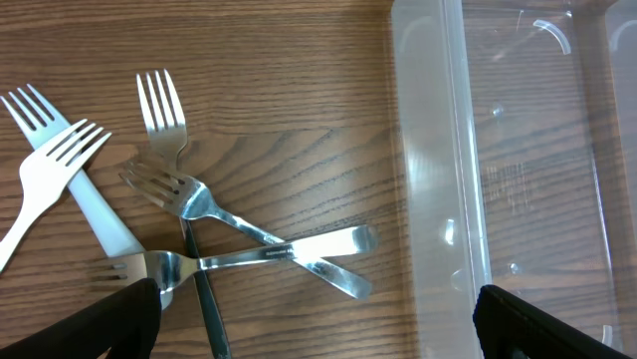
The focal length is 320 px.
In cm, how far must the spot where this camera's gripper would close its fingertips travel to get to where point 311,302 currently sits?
13.1

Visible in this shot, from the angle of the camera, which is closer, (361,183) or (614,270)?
(361,183)

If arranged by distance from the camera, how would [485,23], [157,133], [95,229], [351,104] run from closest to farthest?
[95,229]
[157,133]
[351,104]
[485,23]

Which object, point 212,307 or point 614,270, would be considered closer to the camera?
point 212,307

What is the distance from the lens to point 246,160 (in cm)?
22.2

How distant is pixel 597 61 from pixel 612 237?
0.147 meters

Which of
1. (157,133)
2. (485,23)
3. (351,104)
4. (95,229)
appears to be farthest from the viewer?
(485,23)

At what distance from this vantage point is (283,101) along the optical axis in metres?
0.230

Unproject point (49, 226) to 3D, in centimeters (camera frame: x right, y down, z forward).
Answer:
(-16.9, 2.9, 20.0)

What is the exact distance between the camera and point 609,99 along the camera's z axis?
268mm

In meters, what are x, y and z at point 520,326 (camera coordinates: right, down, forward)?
(0.047, 0.034, 0.074)

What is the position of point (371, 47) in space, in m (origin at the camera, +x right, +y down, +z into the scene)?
(0.039, -0.101, 0.244)

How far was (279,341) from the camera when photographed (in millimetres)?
211

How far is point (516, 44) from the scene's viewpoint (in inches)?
10.30

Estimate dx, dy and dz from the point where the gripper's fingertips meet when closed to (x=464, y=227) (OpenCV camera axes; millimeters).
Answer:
(65, -13, 47)

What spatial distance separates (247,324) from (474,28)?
0.280m

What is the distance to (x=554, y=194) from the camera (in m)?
0.252

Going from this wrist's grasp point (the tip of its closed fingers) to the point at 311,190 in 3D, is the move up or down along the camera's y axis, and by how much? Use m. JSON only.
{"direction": "up", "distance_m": 0.027}

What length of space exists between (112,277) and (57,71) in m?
0.140

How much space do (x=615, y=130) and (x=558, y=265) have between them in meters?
0.126

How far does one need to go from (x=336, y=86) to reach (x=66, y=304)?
22.6 centimetres

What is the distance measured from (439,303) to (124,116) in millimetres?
252

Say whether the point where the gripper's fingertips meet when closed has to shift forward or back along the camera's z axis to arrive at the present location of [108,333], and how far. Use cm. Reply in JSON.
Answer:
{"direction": "back", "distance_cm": 2.3}

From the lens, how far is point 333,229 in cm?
22.5

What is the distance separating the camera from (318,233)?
0.223m

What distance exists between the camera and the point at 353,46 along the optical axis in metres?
0.242

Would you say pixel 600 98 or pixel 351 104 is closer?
pixel 351 104
